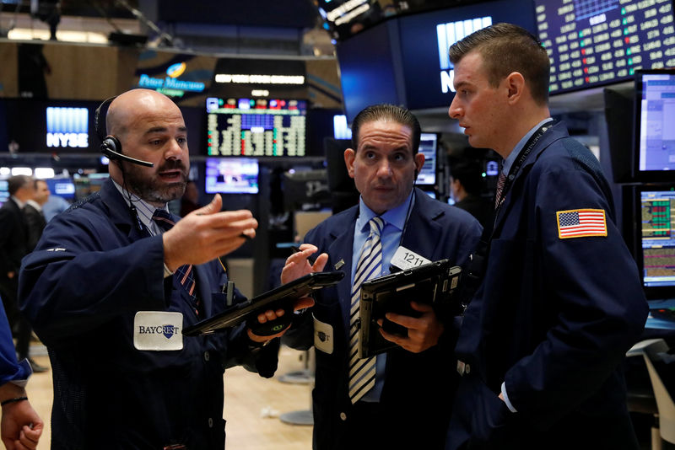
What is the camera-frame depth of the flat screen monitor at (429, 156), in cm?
469.5
